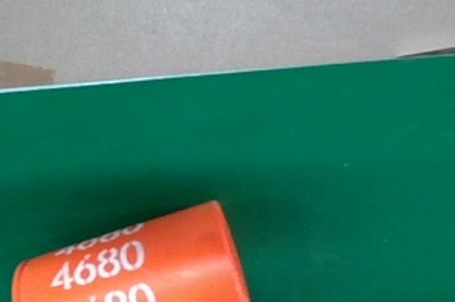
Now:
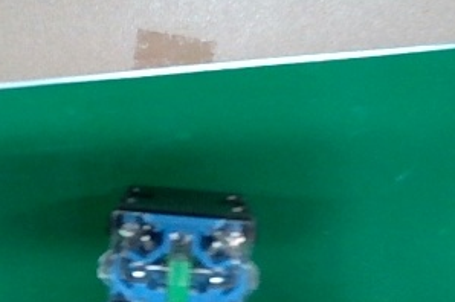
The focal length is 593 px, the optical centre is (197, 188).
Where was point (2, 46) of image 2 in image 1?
out of view
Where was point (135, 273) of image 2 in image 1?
moved
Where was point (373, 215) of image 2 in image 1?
[115, 190]
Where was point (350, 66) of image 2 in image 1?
[93, 90]
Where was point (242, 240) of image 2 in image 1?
moved
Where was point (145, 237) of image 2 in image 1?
moved
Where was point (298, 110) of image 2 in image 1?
[61, 119]
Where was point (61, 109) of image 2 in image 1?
out of view
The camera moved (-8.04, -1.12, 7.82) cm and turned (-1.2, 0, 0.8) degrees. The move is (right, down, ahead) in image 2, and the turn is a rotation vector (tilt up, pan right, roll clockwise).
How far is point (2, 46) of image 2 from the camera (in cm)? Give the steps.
In image 1: out of view, so can't triangulate
Depth ≈ 22.1 cm
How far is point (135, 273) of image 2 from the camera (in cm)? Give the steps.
In image 1: it moved, so can't triangulate
Depth ≈ 14.7 cm
